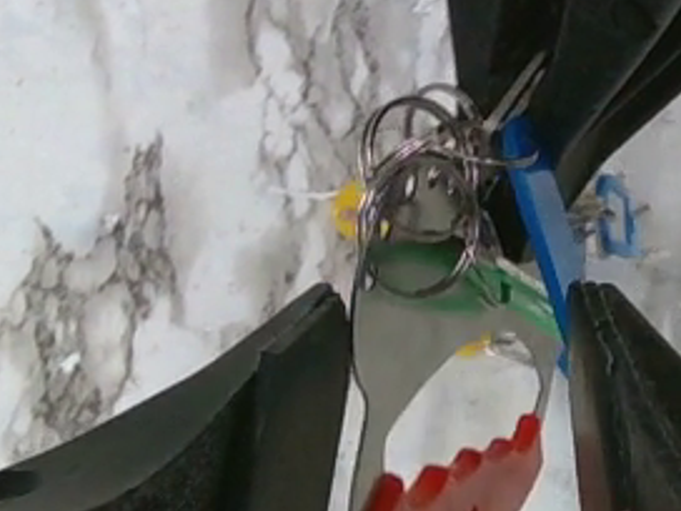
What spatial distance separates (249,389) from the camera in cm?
10.4

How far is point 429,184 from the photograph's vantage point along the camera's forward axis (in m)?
0.164

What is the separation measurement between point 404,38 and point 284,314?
259 millimetres

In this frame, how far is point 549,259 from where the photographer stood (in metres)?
0.164

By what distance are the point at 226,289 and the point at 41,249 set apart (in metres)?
0.078

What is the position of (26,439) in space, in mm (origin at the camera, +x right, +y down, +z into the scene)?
(-116, 68, 398)

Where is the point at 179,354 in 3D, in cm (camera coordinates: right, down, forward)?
(-5.9, 3.6, 38.5)

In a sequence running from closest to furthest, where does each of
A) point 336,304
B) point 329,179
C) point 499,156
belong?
point 336,304 < point 499,156 < point 329,179

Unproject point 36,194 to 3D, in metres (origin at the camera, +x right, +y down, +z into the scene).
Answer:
(-0.117, -0.025, 0.408)

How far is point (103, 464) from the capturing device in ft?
0.282

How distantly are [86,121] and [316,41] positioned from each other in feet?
0.320

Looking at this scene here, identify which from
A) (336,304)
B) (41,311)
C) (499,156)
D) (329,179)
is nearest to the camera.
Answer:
(336,304)

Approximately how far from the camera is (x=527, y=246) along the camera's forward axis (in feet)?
0.570

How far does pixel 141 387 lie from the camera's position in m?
0.388

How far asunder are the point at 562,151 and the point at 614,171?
7.24 inches

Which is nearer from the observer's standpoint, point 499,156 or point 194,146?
point 499,156

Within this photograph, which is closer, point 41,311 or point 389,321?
point 389,321

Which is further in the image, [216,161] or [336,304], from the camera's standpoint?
[216,161]

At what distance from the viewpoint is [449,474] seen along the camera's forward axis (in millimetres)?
198

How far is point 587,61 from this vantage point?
0.157 m

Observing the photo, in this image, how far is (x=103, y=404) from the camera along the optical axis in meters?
0.391

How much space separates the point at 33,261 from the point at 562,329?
289 mm

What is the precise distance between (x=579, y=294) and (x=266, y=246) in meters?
0.252
